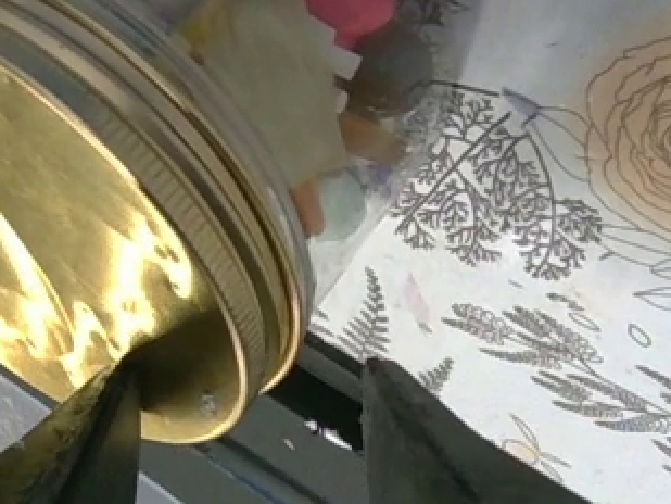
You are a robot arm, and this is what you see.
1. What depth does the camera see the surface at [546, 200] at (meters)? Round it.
0.17m
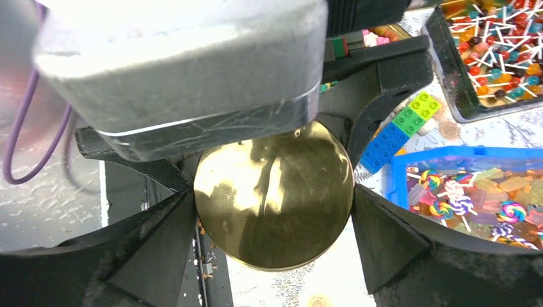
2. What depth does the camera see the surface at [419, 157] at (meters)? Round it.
0.31m
